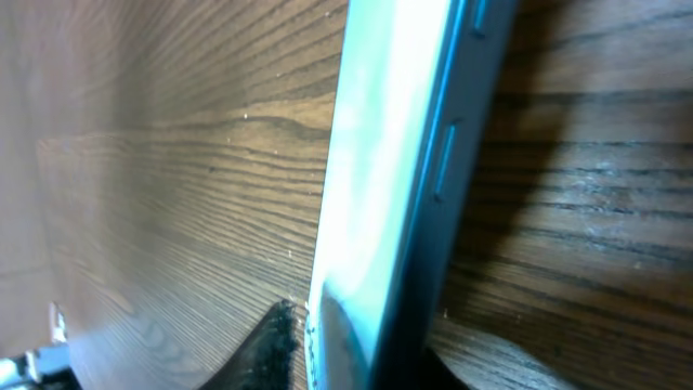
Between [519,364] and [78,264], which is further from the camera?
[78,264]

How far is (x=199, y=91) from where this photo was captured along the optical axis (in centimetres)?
18.7

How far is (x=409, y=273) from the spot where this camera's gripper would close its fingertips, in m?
0.026

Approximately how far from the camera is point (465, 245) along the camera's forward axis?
98 mm

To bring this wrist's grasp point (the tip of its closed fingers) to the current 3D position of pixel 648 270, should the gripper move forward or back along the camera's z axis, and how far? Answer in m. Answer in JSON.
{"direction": "back", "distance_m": 0.022}

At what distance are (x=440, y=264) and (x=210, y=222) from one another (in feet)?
0.489

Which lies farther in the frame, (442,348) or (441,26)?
(442,348)

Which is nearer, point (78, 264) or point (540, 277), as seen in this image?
point (540, 277)

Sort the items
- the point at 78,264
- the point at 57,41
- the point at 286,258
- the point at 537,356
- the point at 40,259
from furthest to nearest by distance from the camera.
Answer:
the point at 40,259 → the point at 78,264 → the point at 57,41 → the point at 286,258 → the point at 537,356

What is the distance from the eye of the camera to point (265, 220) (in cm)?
16.2

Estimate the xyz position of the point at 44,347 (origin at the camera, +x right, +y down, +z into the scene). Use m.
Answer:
(-0.556, 0.286, 0.649)

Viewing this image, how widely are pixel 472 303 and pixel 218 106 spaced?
0.480ft

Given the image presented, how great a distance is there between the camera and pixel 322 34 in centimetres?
12.4

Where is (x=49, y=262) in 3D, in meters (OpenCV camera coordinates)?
(-0.550, 0.129, 0.651)

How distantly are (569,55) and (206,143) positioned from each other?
0.551 ft

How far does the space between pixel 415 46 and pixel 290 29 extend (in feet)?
0.246

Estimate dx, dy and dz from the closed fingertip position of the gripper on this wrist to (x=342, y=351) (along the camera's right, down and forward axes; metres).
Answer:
(0.000, 0.006, -0.005)

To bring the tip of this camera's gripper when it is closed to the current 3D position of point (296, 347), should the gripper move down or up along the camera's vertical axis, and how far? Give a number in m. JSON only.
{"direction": "down", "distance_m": 0.035}

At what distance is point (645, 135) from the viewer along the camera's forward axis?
70 millimetres

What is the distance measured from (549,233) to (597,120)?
0.027 meters

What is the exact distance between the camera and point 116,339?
394 millimetres

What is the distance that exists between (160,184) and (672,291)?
0.257 meters

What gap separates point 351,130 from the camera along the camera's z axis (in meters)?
0.100

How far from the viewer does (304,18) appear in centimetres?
12.9

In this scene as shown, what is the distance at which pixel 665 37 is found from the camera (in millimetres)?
67

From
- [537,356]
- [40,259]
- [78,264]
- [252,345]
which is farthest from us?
[40,259]

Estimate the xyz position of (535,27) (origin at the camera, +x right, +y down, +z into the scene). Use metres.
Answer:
(0.044, -0.038, 0.080)
